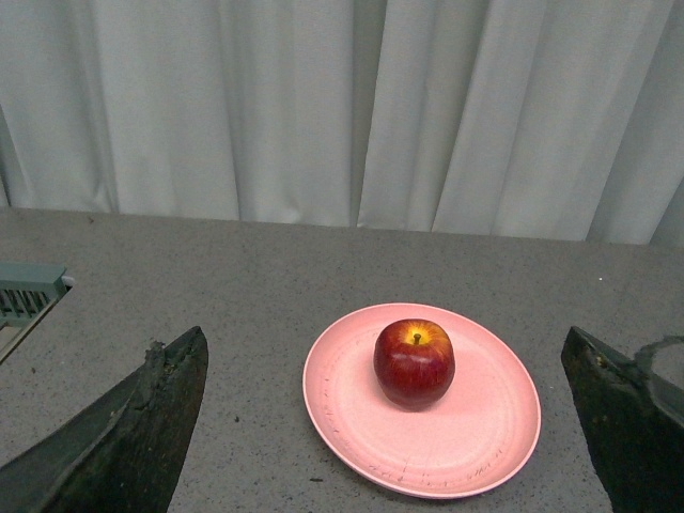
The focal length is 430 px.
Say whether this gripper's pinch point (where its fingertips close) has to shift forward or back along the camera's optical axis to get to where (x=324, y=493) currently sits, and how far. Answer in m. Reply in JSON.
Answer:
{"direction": "forward", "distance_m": 0.246}

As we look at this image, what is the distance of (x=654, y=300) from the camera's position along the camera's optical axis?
60.1cm

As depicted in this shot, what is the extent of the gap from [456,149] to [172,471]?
24.35 inches

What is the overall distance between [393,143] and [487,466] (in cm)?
44.7

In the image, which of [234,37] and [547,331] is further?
[234,37]

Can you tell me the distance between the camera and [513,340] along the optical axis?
516mm

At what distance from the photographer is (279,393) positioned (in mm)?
427

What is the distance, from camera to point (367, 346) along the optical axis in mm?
475

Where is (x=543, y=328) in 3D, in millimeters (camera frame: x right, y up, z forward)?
(255, -83, 536)

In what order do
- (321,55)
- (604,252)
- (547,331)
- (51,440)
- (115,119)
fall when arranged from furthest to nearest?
1. (604,252)
2. (115,119)
3. (321,55)
4. (547,331)
5. (51,440)

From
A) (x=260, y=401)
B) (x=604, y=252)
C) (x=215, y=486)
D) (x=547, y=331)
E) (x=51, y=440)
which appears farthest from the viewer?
(x=604, y=252)

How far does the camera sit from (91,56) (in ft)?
1.962

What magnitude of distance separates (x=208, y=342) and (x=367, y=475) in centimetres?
23.8

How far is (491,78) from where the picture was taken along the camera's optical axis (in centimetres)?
57.6

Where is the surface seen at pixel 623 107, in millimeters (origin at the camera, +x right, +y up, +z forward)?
(404, 223, 605)

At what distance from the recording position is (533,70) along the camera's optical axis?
586 millimetres

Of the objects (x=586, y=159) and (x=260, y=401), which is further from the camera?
(x=586, y=159)

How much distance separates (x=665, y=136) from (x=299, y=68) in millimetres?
553

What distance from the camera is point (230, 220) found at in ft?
2.369

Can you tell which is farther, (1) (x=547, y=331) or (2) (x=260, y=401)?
(1) (x=547, y=331)

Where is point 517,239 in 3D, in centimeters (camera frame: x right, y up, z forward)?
(29.9, 3.9, 72.1)

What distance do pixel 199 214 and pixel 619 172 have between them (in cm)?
69.5

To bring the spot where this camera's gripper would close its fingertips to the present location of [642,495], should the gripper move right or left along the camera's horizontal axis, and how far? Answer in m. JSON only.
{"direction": "right", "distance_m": 0.044}

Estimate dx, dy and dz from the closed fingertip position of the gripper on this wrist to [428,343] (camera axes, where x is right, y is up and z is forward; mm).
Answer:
(69, -55, 286)

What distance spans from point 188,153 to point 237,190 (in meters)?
0.096

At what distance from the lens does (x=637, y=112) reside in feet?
2.076

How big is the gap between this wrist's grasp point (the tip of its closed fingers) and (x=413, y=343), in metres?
0.298
